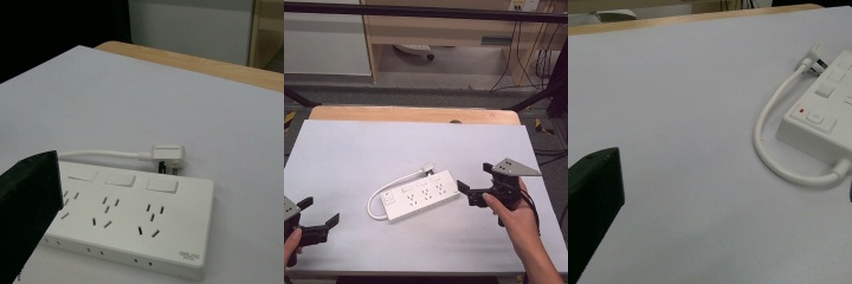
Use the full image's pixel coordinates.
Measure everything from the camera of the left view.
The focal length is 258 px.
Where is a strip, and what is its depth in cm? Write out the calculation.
Position in the image: (127, 223)
Opposite edges: (120, 261), (140, 172)
Apparent span = sqrt((140 - 120)^2 + (261 - 172)^2) = 91 px
Real span: about 8.5 cm
Distance from the camera = focal length * real span / apparent span = 258 * 8.5 / 91 = 24.1 cm
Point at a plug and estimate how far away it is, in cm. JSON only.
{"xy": [168, 155], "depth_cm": 26.9}
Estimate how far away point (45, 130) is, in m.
0.387
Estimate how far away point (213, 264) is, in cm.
21.2
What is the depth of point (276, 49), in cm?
169.0
